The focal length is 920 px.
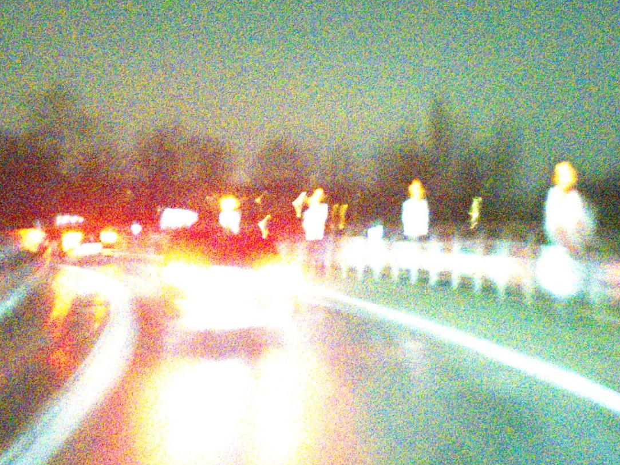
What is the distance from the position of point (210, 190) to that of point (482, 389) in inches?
1544

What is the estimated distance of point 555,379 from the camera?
9.58m

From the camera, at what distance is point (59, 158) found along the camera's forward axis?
63.8 meters

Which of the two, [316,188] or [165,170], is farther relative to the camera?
[165,170]

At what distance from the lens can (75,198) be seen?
56.8 m

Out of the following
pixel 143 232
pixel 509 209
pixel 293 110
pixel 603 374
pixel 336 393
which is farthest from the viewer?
pixel 143 232

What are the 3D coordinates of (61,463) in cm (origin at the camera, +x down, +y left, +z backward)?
(151, 170, -652)

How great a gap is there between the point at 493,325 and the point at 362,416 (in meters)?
6.94

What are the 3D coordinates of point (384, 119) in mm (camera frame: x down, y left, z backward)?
(-2939, -2049, -25112)

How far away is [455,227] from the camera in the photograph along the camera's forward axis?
2512 centimetres

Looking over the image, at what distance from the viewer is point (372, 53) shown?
82.1ft

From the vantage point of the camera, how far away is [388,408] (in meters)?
8.25

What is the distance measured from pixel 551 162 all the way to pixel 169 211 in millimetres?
31721

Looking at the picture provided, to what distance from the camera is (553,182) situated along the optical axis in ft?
57.5

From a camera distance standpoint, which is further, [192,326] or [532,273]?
[532,273]

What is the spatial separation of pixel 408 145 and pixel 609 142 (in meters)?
8.49

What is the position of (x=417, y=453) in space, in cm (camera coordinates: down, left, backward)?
(155, -79, -681)

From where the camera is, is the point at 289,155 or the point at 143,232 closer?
the point at 289,155

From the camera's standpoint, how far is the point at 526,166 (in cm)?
1775

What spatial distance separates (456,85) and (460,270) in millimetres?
5741

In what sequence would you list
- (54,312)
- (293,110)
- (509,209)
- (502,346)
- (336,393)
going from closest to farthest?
(336,393) → (502,346) → (54,312) → (509,209) → (293,110)

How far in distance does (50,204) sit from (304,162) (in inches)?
1110

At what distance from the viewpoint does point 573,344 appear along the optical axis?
12288 mm
